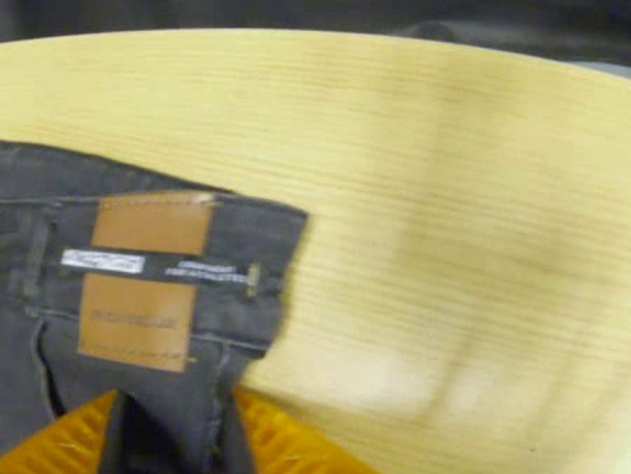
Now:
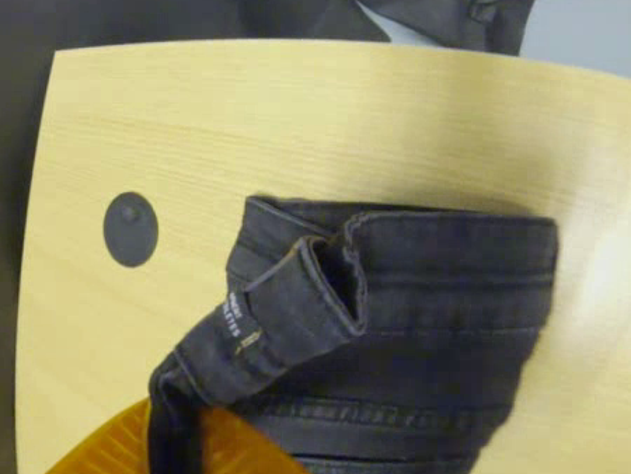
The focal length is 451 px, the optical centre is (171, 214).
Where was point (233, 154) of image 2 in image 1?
out of view
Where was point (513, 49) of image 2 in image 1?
hidden
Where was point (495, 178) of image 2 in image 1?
[20, 115]
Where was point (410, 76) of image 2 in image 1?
[5, 59]
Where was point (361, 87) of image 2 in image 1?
out of view
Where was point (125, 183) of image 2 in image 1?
out of view
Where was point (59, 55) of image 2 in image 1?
out of view
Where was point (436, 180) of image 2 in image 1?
out of view
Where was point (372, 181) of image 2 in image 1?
out of view
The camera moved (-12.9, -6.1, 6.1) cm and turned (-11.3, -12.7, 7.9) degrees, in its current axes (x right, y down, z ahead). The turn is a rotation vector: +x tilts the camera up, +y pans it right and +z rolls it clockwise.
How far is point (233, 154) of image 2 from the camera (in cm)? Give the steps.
Same point in image 1: out of view, so can't triangulate
Estimated depth ≈ 17.8 cm
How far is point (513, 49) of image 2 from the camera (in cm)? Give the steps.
Same point in image 1: hidden, so can't triangulate
Estimated depth ≈ 42.9 cm
